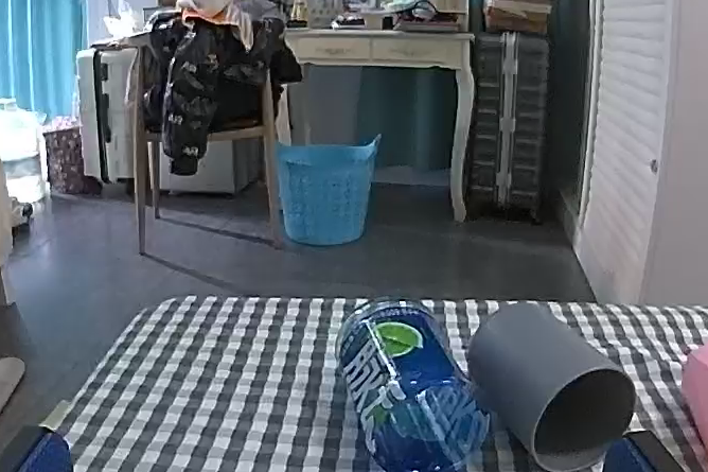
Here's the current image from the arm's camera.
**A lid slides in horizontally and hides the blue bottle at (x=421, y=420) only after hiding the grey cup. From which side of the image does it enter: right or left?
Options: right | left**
right

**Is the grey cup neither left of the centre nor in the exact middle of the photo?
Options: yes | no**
yes

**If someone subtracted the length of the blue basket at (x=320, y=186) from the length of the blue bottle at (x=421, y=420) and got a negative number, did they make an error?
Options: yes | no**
no

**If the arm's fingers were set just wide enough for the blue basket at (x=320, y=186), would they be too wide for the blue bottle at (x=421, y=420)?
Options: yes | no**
yes

